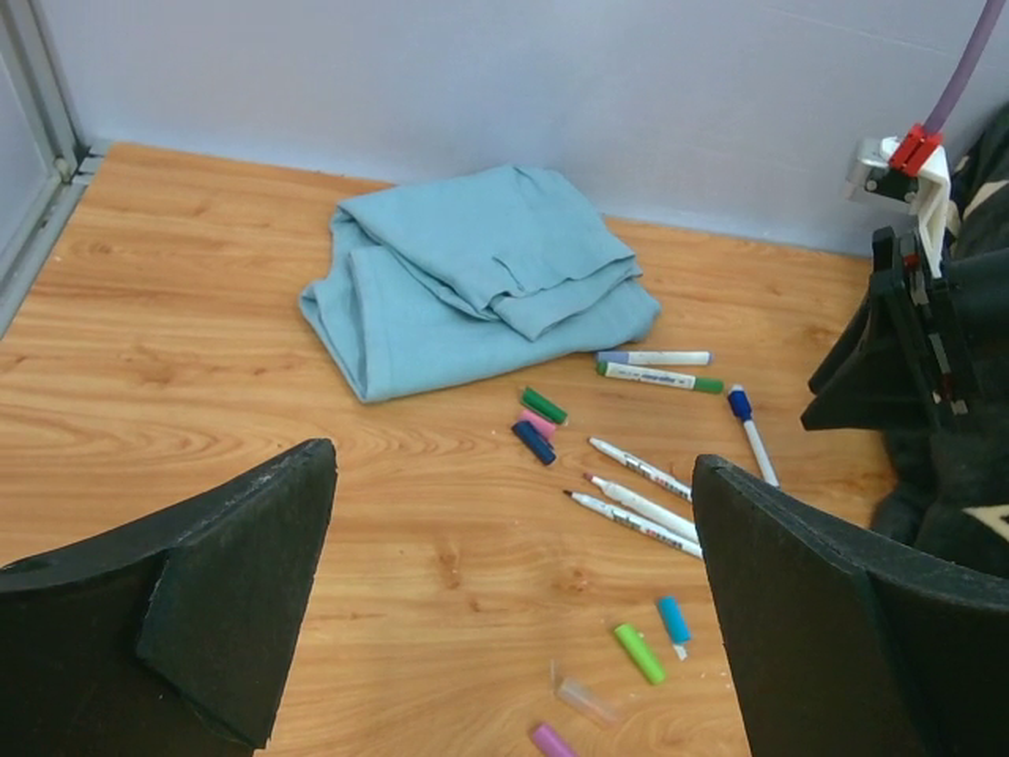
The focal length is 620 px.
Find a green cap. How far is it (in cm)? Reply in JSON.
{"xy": [544, 404], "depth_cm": 50.9}
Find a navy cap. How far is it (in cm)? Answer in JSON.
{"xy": [533, 443], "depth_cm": 48.6}
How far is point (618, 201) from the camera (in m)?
0.724
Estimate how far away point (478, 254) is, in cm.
56.4
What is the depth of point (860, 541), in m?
0.090
